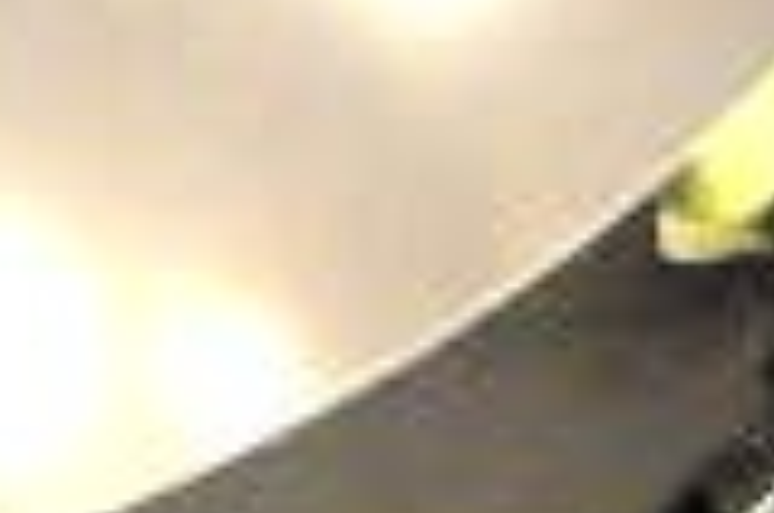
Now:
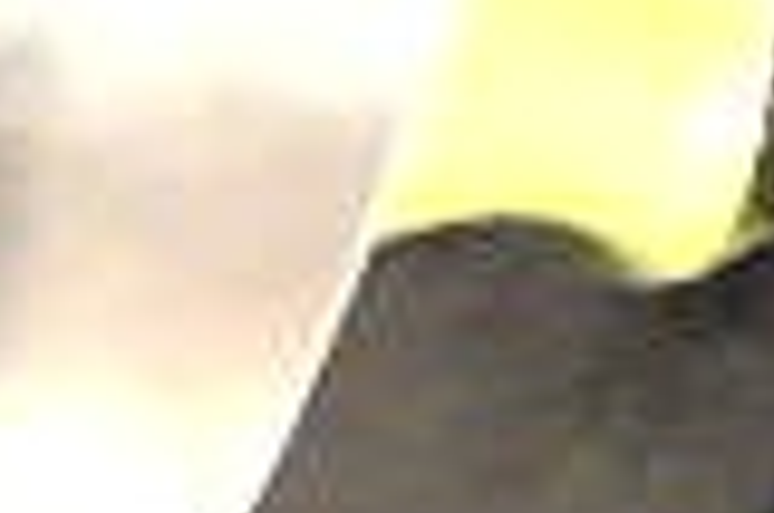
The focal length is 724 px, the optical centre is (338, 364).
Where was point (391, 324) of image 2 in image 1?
hidden
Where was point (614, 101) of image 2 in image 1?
hidden
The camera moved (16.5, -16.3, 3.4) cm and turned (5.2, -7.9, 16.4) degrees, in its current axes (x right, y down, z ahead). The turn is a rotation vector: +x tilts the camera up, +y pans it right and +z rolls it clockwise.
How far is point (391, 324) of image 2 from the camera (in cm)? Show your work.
Match in image 1: hidden, so can't triangulate
Estimated depth: about 114.5 cm
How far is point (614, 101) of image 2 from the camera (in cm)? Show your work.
Match in image 1: hidden, so can't triangulate
Estimated depth: about 58.6 cm
